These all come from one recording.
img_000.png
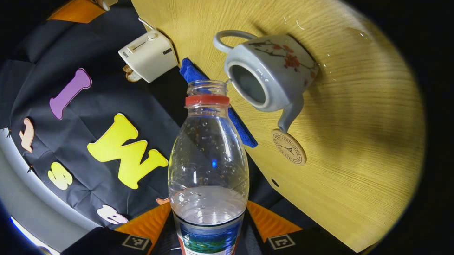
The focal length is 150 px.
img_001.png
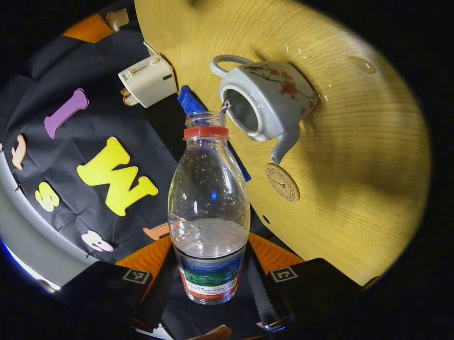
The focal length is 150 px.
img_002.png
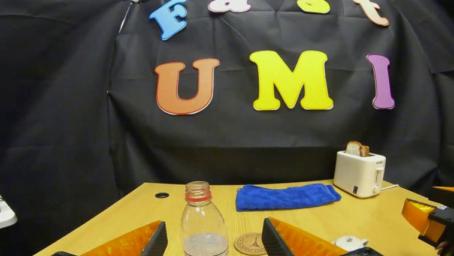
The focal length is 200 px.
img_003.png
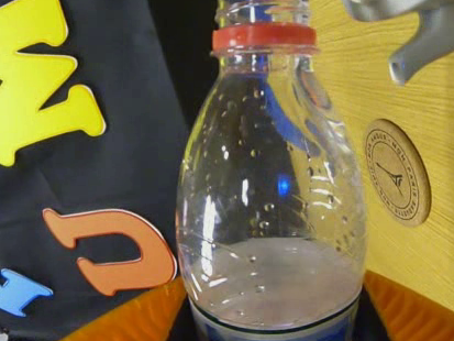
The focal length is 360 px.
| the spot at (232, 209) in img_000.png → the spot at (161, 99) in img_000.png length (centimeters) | 59 |
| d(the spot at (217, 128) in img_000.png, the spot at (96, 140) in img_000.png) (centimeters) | 75 |
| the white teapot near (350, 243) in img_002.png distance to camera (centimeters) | 18 |
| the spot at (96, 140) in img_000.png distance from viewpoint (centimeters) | 50 |
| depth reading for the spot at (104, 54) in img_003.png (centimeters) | 56 |
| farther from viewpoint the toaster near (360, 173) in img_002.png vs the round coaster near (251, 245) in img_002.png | toaster |
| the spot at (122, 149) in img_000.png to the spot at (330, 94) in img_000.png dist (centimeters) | 73 |
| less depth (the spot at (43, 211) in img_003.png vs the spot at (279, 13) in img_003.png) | spot at (279, 13) in img_003.png |
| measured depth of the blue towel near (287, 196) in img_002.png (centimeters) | 52 |
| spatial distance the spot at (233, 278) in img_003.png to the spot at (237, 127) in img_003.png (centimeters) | 5 |
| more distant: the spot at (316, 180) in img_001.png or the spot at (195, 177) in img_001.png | spot at (316, 180) in img_001.png |
